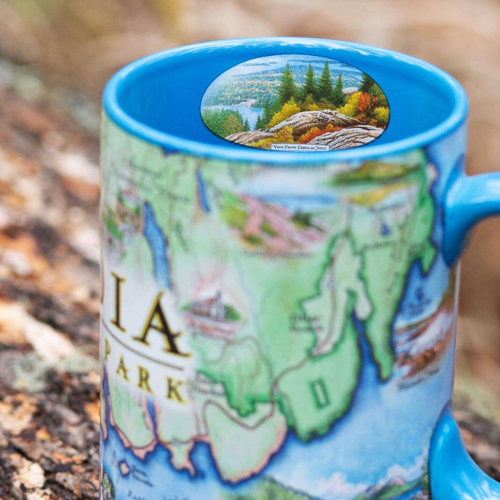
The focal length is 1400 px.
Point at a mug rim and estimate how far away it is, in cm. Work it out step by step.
Position in the image: (269, 154)
Opposite edges: (102, 101), (467, 107)
Apparent span = sqrt((467 - 102)^2 + (107 - 101)^2) = 365 px
True span: about 8.5 cm
Depth = focal length * true span / apparent span = 1400 * 8.5 / 365 = 32.6 cm
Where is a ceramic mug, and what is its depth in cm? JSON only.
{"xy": [309, 319], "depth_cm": 31.7}
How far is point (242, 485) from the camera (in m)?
0.332
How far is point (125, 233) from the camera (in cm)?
32.6
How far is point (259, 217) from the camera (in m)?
0.310
